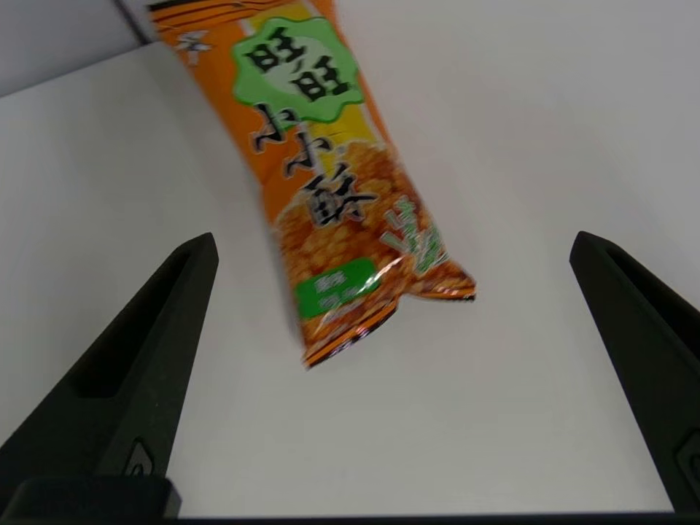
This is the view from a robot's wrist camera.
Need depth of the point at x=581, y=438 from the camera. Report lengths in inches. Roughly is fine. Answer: 10 inches
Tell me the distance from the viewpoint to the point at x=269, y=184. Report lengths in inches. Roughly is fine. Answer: 10 inches
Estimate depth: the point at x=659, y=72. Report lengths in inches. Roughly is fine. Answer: 12 inches
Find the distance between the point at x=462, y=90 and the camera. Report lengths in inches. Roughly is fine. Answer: 12 inches
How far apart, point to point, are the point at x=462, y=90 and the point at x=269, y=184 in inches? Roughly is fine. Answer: 6 inches
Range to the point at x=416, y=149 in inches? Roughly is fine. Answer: 12 inches
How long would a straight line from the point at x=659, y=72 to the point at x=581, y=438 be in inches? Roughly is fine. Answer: 10 inches
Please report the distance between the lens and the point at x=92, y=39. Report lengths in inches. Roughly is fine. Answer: 11 inches
